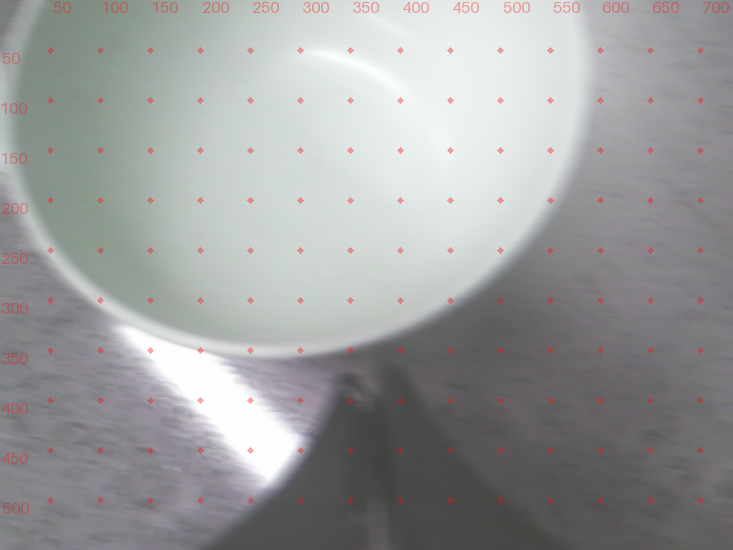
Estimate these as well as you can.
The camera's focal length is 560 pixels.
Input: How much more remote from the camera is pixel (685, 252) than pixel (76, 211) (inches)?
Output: The extra depth of pixel (685, 252) over pixel (76, 211) is 1.2 inches.
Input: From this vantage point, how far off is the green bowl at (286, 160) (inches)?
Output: The green bowl at (286, 160) has a depth from the camera of 6.9 inches.
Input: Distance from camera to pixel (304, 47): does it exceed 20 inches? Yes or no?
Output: No.
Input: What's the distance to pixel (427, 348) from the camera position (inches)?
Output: The range from the camera to pixel (427, 348) is 6.3 inches.
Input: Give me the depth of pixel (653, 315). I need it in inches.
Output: Seen from the camera, pixel (653, 315) lies at a depth of 6.2 inches.
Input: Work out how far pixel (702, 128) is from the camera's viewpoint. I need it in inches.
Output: Pixel (702, 128) is at a depth of 6.8 inches.
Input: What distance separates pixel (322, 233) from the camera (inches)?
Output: The z-distance from the camera to pixel (322, 233) is 6.6 inches.
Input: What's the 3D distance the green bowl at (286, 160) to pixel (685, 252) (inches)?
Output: The real-world distance between the green bowl at (286, 160) and pixel (685, 252) is approximately 4.7 inches.
